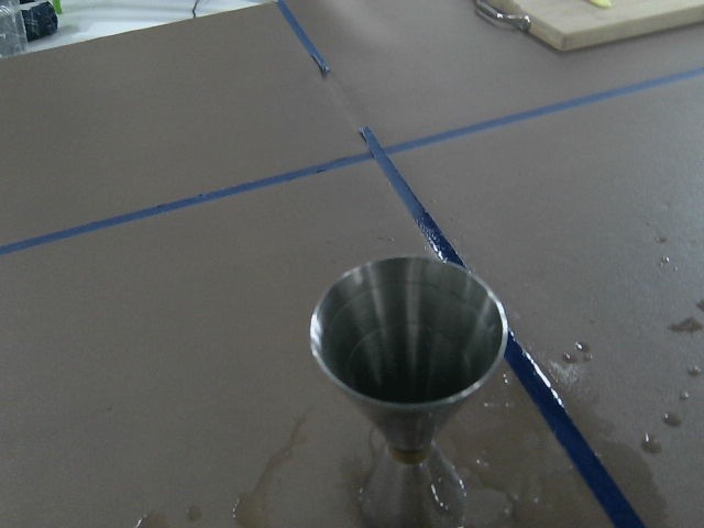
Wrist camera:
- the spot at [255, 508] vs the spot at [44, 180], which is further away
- The spot at [44, 180]
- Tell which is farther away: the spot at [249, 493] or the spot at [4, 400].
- The spot at [4, 400]
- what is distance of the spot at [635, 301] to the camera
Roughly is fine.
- Approximately 265 millimeters
